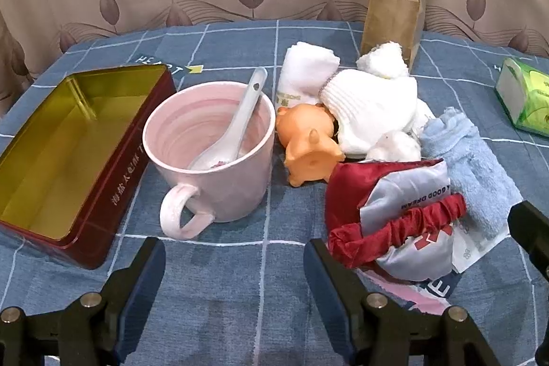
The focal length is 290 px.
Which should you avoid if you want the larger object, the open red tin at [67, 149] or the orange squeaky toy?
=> The orange squeaky toy
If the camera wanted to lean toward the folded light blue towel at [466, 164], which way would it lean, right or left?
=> Right
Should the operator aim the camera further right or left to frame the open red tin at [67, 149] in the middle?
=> Left
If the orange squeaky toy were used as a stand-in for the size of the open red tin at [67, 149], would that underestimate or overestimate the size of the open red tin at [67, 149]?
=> Underestimate
